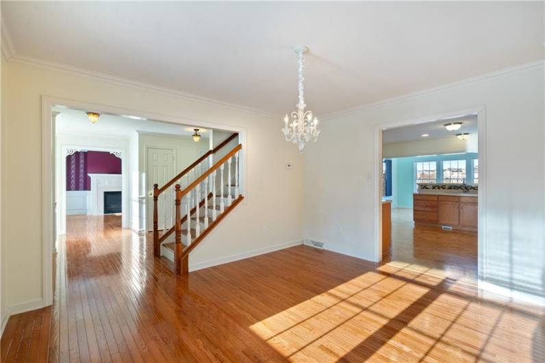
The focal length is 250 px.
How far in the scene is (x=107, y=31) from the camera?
2.12 m

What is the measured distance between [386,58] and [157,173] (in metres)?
6.01

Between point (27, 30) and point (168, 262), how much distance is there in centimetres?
332

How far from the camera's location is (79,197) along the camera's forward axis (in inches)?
382

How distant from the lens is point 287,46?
2.36m

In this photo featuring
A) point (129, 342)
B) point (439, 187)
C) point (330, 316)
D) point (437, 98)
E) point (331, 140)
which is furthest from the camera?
point (439, 187)

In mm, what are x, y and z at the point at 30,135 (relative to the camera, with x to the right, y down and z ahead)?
(-2558, -481, 2629)

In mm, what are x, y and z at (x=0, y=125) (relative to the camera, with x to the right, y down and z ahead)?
(-2445, -501, 2234)

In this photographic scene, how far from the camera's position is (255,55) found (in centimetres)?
255

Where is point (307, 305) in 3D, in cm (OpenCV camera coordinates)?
(38, 136, 273)

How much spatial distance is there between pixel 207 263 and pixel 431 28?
395cm

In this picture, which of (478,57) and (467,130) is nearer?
(478,57)

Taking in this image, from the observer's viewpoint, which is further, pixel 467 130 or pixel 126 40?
pixel 467 130

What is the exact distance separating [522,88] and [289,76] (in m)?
2.68

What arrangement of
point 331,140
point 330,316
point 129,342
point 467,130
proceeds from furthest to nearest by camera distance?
point 467,130
point 331,140
point 330,316
point 129,342

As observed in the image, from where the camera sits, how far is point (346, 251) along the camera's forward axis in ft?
15.1

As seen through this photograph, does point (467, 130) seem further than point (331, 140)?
Yes

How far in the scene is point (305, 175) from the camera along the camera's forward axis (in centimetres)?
539

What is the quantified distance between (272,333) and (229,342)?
0.39 metres

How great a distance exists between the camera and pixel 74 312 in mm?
2574

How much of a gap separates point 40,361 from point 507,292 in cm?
465

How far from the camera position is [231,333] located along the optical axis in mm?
2234

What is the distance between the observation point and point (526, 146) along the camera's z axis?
283 cm
